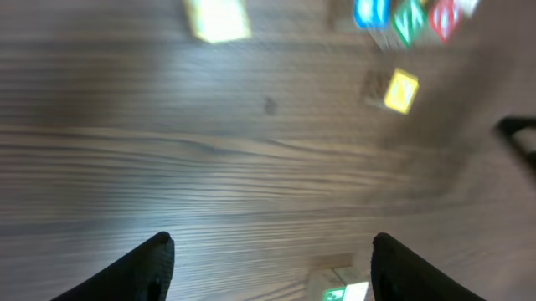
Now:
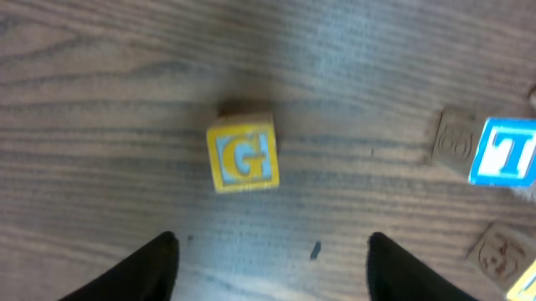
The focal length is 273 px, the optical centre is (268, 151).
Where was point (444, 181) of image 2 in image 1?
[342, 40]
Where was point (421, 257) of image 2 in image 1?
[337, 101]
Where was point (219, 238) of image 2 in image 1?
[194, 106]
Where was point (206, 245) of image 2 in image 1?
[184, 114]
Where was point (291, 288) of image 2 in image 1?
[255, 141]
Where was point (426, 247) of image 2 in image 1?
[339, 92]
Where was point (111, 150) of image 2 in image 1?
[87, 33]
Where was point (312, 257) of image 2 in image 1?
[267, 112]
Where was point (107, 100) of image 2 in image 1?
out of view
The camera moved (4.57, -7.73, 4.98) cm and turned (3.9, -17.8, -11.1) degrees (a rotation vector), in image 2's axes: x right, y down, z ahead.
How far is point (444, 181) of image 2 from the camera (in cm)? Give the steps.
In image 1: (342, 40)
Lens distortion: small
With the camera's turn undone = (342, 40) rotated by (-3.9, 17.8, 11.1) degrees = (464, 72)
Shift in y = 72 − 181 = -109 px
Pixels from centre = 72 − 151 = -79 px
Depth = (focal length × move down − pixels from centre × move ahead) ÷ shift = (273 × (-7.73) − (-79) × 4.98) ÷ (-109) = (-2110.29 − (-393.42)) ÷ (-109) = -1716.87 ÷ (-109) = 15.8 cm
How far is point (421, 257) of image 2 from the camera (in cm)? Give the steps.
In image 1: (337, 101)
Lens distortion: small
With the camera's turn undone = (337, 101) rotated by (-3.9, 17.8, 11.1) degrees = (445, 139)
Shift in y = 139 − 257 = -118 px
Pixels from centre = 139 − 151 = -12 px
Depth = (focal length × move down − pixels from centre × move ahead) ÷ shift = (273 × (-7.73) − (-12) × 4.98) ÷ (-118) = (-2110.29 − (-59.76)) ÷ (-118) = -2050.53 ÷ (-118) = 17.4 cm
